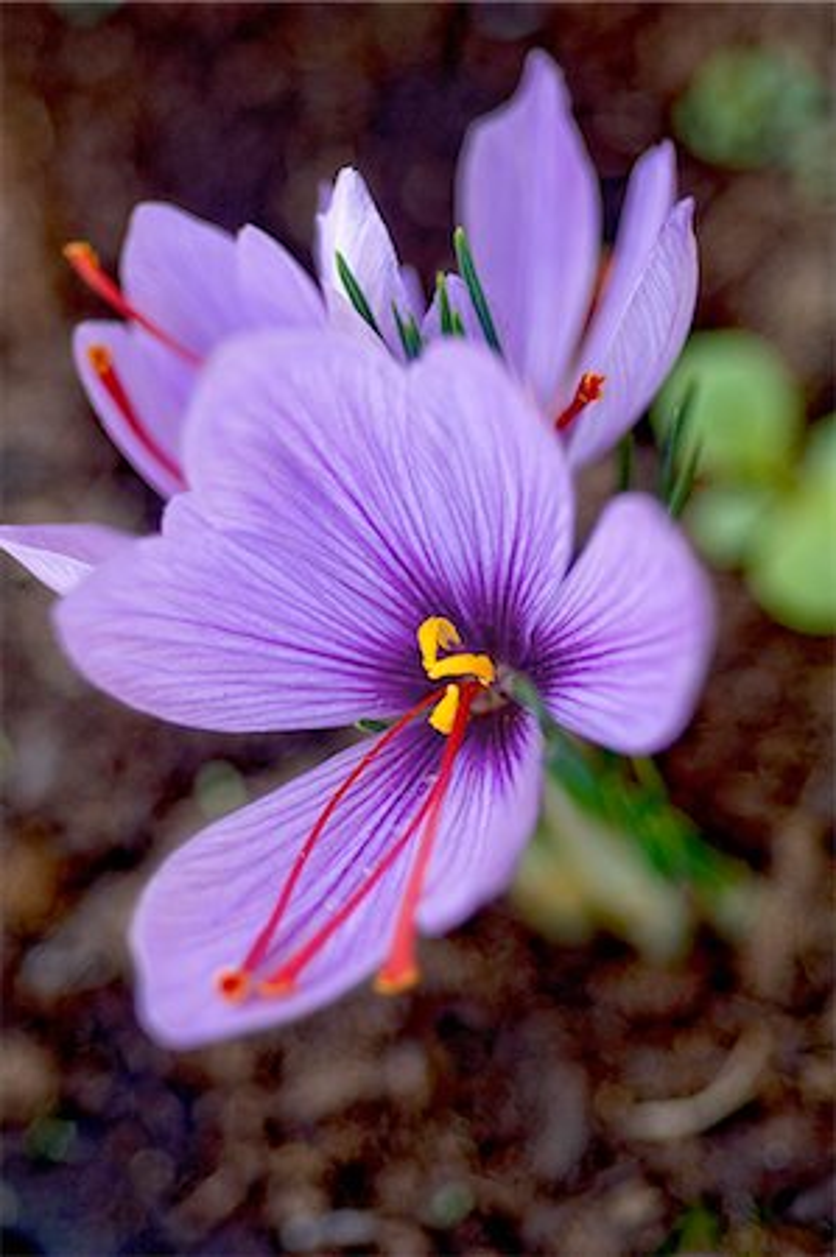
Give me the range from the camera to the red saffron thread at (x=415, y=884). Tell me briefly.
7.7 inches from the camera.
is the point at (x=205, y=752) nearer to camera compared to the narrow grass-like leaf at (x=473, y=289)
No
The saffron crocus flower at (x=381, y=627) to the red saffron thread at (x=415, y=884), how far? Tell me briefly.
About 1.2 inches, straight-line.
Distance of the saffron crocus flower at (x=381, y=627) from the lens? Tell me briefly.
About 8.5 inches from the camera.
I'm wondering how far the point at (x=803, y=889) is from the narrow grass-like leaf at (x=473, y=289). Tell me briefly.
roughly 3.9 inches
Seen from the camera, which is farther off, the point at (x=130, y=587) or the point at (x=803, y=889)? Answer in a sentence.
The point at (x=803, y=889) is farther.
